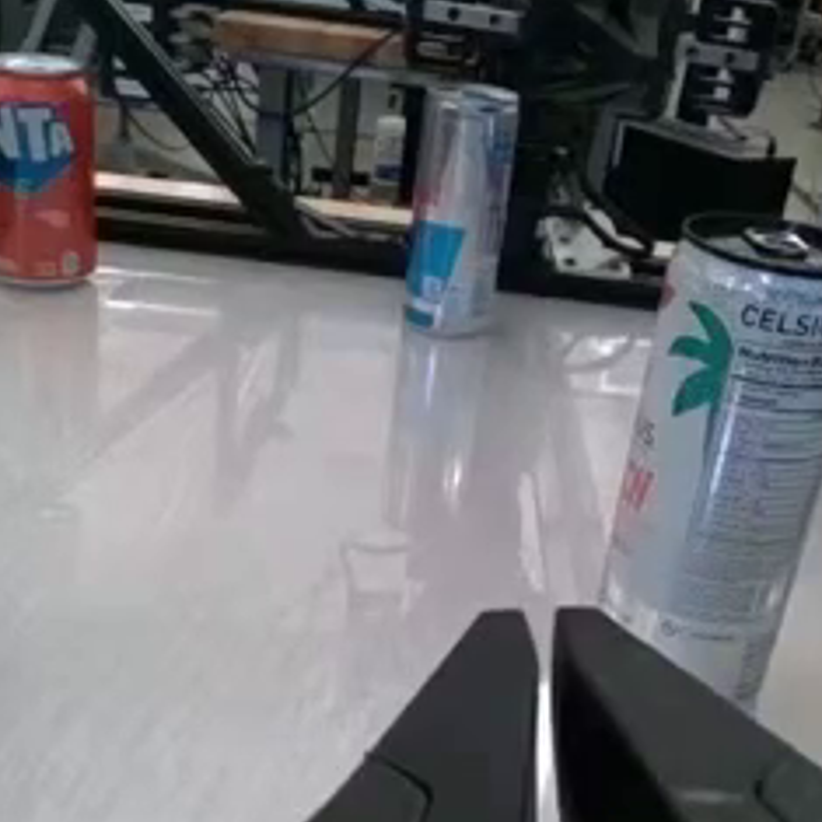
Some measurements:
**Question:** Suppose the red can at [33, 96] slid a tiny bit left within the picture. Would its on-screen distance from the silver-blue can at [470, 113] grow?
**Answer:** yes

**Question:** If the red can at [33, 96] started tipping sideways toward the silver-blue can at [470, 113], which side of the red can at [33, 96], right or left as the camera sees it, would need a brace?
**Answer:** right

